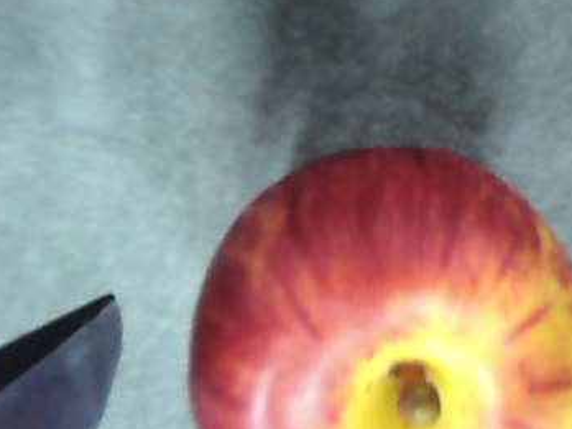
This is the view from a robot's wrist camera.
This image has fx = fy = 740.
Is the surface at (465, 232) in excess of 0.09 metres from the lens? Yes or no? yes
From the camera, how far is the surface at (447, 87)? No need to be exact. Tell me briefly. Somewhere near 0.16 metres.
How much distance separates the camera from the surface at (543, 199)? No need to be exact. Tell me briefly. Looks like 0.17 metres.
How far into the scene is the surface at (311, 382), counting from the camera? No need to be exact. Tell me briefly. Looks like 0.12 metres.
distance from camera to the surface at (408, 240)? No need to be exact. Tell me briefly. Approximately 0.11 metres.
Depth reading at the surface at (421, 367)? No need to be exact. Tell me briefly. 0.12 metres from the camera.
